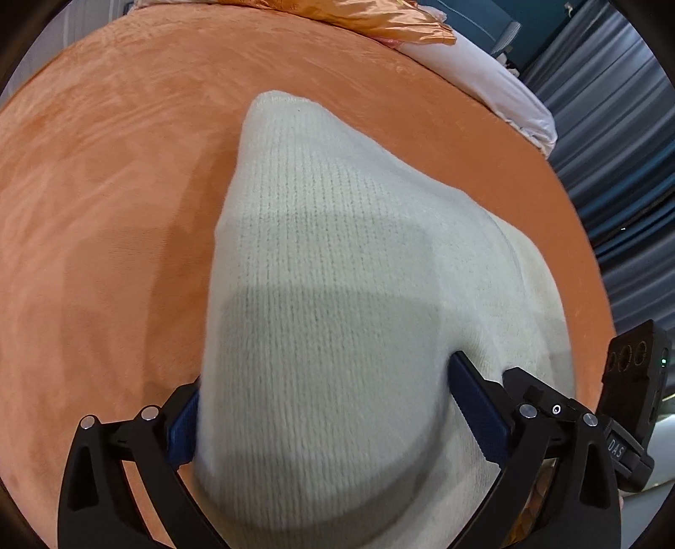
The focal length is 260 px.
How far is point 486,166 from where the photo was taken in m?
0.33

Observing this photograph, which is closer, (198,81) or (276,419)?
(276,419)

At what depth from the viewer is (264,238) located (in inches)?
3.43

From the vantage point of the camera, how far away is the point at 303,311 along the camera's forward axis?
3.21 inches

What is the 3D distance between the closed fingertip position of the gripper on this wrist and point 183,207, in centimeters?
12.2

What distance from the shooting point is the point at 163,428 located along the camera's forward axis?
59 millimetres

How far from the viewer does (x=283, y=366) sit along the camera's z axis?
75mm

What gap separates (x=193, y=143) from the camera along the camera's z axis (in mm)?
152

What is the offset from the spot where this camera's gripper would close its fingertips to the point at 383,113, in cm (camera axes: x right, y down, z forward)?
(5.4, -23.9, 13.4)

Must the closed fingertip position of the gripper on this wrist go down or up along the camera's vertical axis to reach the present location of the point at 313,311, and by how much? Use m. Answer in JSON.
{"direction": "up", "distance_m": 0.026}

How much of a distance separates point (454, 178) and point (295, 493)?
0.31 meters

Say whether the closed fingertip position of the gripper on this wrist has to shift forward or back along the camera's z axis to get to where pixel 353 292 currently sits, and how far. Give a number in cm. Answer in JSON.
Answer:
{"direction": "back", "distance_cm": 4.1}

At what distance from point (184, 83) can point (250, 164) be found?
0.20 m

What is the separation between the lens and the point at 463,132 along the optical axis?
1.172 ft

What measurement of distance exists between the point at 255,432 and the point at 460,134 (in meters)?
0.46

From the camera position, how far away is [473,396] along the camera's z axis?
3.27 inches

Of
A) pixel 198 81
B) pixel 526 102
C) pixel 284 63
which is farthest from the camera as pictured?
pixel 526 102

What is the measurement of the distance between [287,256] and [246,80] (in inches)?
9.84

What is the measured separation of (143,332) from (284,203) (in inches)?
3.66

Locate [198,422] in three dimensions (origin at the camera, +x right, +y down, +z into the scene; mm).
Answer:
(-51, 51, 76)

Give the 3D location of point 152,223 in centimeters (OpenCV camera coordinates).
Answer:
(-10.8, -3.5, 12.2)

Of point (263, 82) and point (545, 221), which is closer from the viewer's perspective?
point (263, 82)

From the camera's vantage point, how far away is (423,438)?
8.9cm

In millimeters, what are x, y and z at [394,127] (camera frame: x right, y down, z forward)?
(64, -178, 257)

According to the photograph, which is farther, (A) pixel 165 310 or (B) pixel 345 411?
(A) pixel 165 310

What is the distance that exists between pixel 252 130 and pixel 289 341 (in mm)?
105

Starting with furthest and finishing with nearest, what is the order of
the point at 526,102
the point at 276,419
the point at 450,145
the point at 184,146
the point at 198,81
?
the point at 526,102 > the point at 450,145 > the point at 198,81 > the point at 184,146 > the point at 276,419
